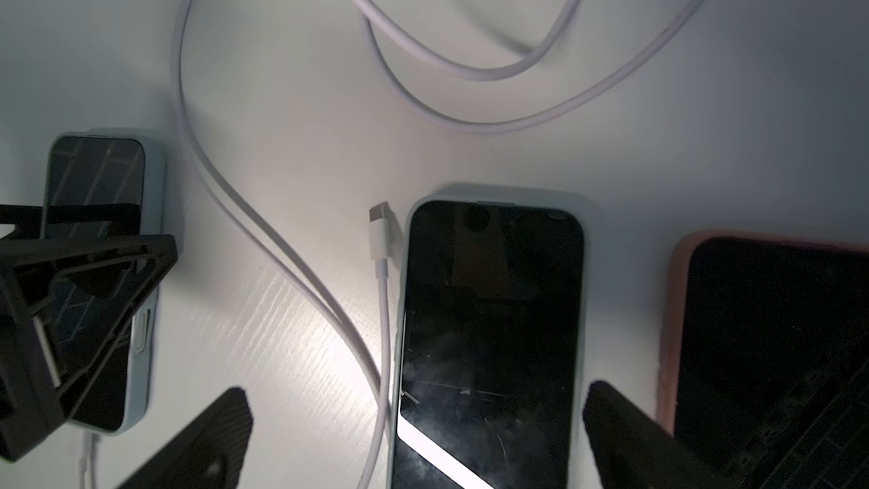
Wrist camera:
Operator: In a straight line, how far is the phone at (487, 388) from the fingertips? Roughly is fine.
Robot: 0.07 meters.
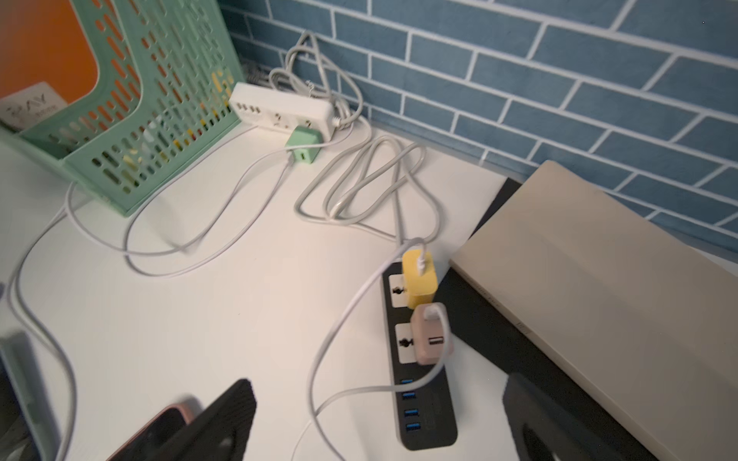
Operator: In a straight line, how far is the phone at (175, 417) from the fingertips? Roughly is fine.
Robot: 0.25 meters.
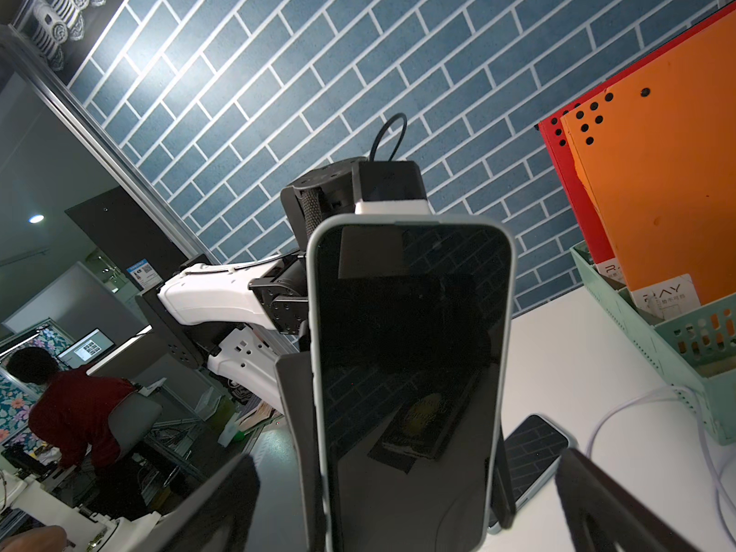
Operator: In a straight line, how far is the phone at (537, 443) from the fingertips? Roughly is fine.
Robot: 0.39 meters.
